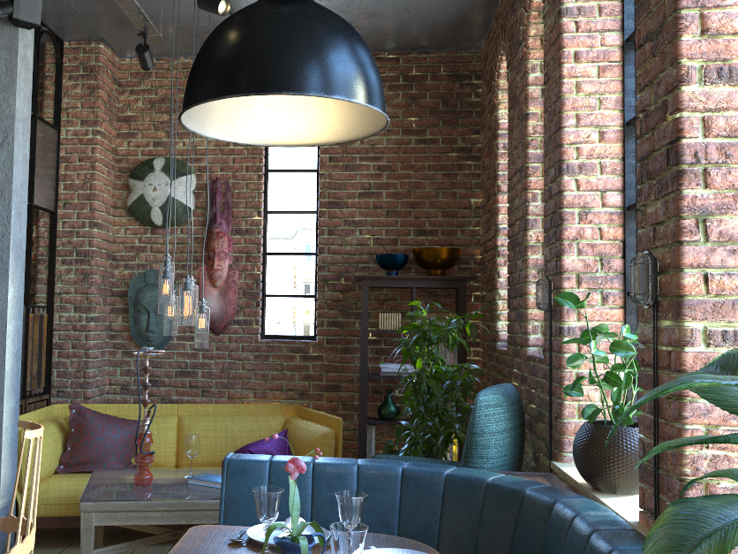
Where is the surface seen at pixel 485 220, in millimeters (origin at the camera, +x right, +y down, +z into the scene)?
(772, -381, 5377)

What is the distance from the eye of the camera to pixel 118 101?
567 centimetres

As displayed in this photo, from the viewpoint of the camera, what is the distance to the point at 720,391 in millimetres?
1602

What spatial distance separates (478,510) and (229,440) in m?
2.73

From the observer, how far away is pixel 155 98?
5.67 m

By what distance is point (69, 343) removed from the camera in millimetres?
5211

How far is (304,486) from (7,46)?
118 inches

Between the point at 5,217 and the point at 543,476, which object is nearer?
the point at 543,476

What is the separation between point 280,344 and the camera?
5576 mm

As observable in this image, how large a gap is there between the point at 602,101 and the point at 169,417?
342cm

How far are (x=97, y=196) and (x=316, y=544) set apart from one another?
3.61 meters

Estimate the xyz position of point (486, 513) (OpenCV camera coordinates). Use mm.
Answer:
(407, 823, 2784)

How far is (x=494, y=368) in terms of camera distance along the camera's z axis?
193 inches

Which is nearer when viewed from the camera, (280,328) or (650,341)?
(650,341)

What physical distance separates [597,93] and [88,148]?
3507 millimetres

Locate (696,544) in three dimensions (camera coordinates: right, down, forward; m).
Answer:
(0.52, 0.43, 1.33)

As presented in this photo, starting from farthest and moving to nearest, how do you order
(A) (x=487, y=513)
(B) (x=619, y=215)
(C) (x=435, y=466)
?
1. (B) (x=619, y=215)
2. (C) (x=435, y=466)
3. (A) (x=487, y=513)

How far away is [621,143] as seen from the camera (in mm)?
3291

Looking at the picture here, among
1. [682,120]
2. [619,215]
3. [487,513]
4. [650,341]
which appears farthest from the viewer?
[619,215]

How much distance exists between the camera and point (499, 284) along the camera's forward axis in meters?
4.91

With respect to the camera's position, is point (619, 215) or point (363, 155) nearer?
point (619, 215)

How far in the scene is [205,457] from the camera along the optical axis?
513cm

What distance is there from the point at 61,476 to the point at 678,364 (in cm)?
374
